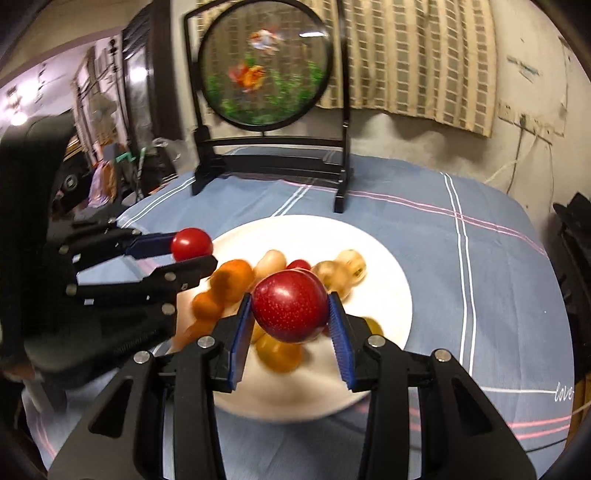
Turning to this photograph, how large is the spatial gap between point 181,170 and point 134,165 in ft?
2.805

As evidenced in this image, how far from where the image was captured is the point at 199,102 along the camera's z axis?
42.3cm

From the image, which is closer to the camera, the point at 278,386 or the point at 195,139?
the point at 278,386

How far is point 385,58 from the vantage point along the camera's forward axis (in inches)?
24.93

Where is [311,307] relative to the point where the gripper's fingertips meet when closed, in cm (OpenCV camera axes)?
(0.7, -0.7, -3.1)

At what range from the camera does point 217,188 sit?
0.490m

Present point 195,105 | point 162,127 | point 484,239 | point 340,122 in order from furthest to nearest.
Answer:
point 162,127
point 340,122
point 195,105
point 484,239

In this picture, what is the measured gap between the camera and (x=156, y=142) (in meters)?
0.983

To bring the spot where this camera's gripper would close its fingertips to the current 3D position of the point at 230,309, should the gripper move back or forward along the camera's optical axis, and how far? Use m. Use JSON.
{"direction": "forward", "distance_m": 0.080}

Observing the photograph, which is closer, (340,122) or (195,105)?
(195,105)

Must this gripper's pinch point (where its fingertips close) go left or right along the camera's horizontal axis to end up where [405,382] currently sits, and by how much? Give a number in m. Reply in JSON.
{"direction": "right", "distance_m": 0.033}

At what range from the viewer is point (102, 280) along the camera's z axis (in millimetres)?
286

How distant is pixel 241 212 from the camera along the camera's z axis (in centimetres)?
39.6

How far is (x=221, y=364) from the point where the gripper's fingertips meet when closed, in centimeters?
6.8

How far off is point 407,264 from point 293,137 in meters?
0.306

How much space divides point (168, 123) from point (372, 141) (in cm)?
132.7

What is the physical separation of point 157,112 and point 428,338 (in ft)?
5.590

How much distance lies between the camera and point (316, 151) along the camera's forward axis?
1.933 ft

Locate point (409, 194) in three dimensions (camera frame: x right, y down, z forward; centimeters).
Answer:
(22.2, -8.8, 38.8)

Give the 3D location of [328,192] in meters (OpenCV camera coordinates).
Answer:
(0.071, -0.097, 0.444)

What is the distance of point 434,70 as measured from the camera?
550 mm

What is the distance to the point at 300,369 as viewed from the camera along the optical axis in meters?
0.185

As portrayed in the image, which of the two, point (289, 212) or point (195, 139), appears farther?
point (195, 139)

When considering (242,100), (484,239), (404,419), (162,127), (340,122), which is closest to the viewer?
(404,419)

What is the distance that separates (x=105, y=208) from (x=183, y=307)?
1922 mm

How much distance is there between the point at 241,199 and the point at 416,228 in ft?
1.053

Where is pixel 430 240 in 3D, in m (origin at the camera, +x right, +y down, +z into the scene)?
(0.202, 0.000, 0.290)
